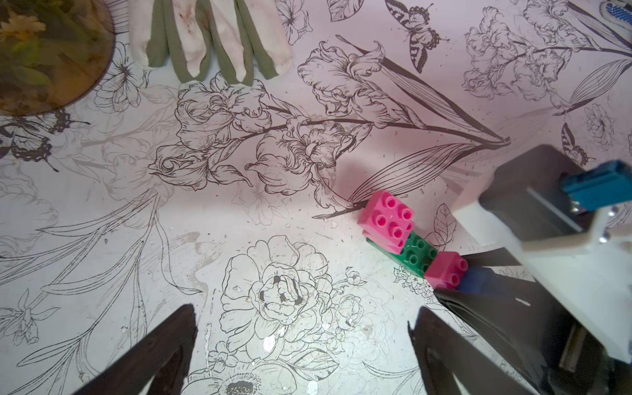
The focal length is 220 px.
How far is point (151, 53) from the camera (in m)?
0.199
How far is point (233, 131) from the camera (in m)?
0.219
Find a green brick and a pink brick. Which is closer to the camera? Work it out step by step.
Green brick: at (418, 255), depth ≈ 20.9 cm
Pink brick: at (446, 270), depth ≈ 18.9 cm
Compare the depths: 18.9 < 20.9
Closer to the camera: pink brick
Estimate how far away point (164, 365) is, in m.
0.077
